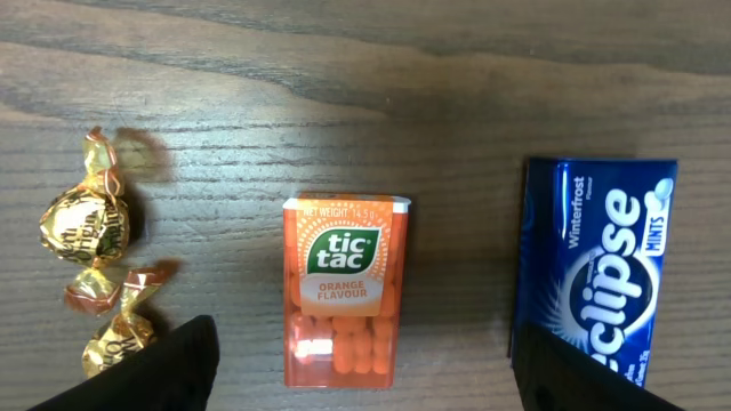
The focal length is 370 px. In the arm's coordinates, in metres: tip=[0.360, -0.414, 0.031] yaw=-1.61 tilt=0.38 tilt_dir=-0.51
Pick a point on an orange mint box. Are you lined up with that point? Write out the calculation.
Orange mint box: pixel (345, 290)
Where the gripper would land: (351, 313)
Error right in the picture ≈ -0.002 m
Error up in the picture ≈ 0.008 m
Picture right, in the arm's axes = (cos(yaw), sin(yaw)) = (cos(-1.61), sin(-1.61)) = (-0.039, -0.999)
Picture up, in the arm's axes = (-sin(yaw), cos(yaw)) = (0.999, -0.039)
Move = error right × picture right + error up × picture up = -0.002 × (-0.039, -0.999) + 0.008 × (0.999, -0.039) = (0.008, 0.002) m
New position = tip + move = (0.360, -0.414) + (0.008, 0.002) = (0.368, -0.412) m
Length of the move = √(0.008² + 0.002²) = 0.008 m
Lined up (within 0.02 m)? 0.008 < 0.02, so yes
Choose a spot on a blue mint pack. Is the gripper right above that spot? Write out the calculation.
Blue mint pack: pixel (600, 274)
Where the gripper would land: (351, 313)
Error right in the picture ≈ 0.071 m
Error up in the picture ≈ 0.015 m
Picture right, in the arm's axes = (cos(yaw), sin(yaw)) = (cos(-1.61), sin(-1.61)) = (-0.039, -0.999)
Picture up, in the arm's axes = (-sin(yaw), cos(yaw)) = (0.999, -0.039)
Move = error right × picture right + error up × picture up = 0.071 × (-0.039, -0.999) + 0.015 × (0.999, -0.039) = (0.012, -0.072) m
New position = tip + move = (0.360, -0.414) + (0.012, -0.072) = (0.372, -0.486) m
Length of the move = √(0.012² + (-0.072)²) = 0.073 m
Lined up (within 0.02 m)? 0.073 ≥ 0.02, so no
